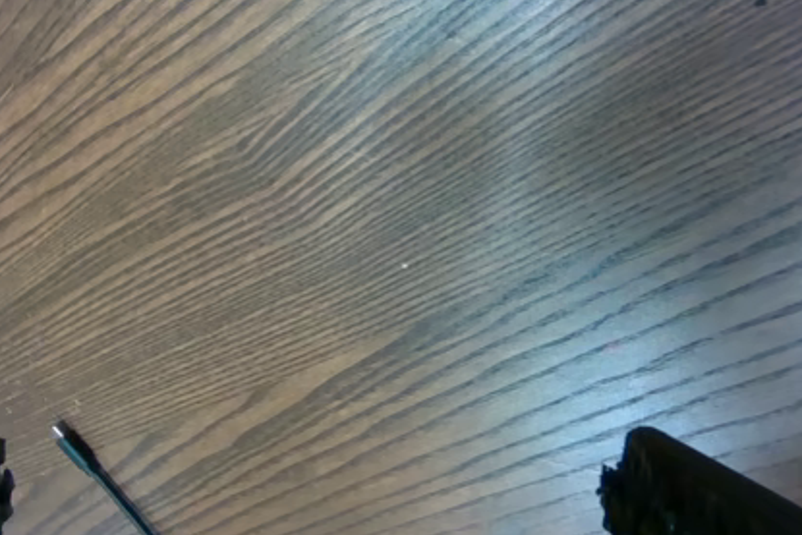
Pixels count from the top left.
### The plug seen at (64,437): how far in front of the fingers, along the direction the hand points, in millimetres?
178

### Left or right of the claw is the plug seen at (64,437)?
left

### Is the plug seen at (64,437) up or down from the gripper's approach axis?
down

